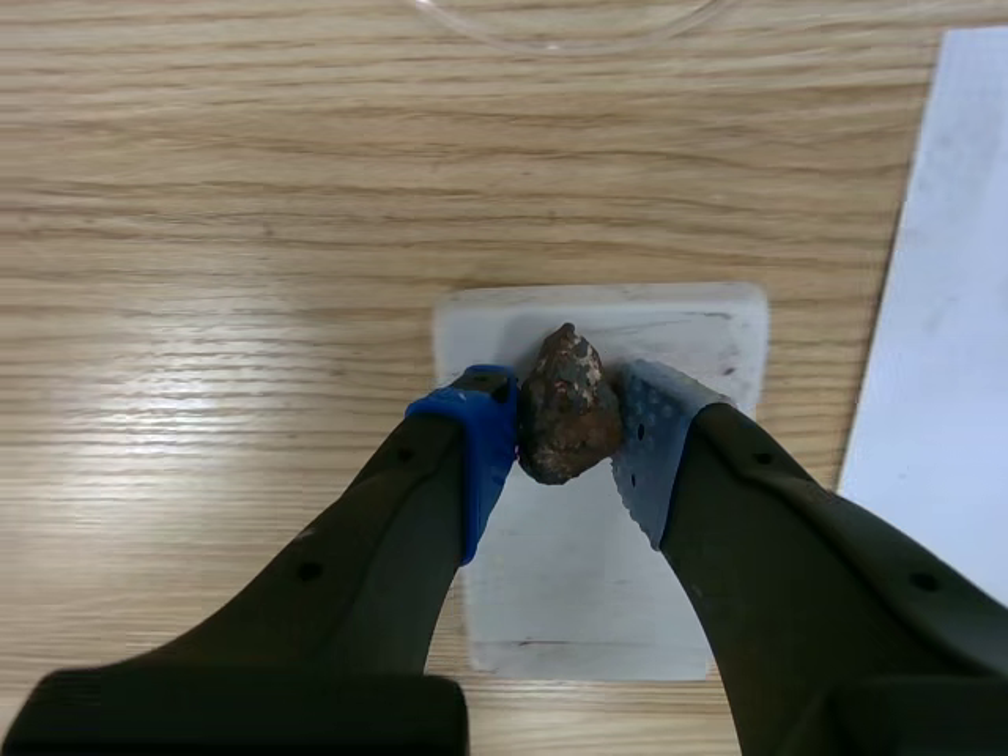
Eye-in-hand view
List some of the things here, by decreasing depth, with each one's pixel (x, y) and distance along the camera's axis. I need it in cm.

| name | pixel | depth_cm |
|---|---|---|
| white rectangular tray | [561, 581] | 13.4 |
| white paper sheet | [928, 454] | 13.0 |

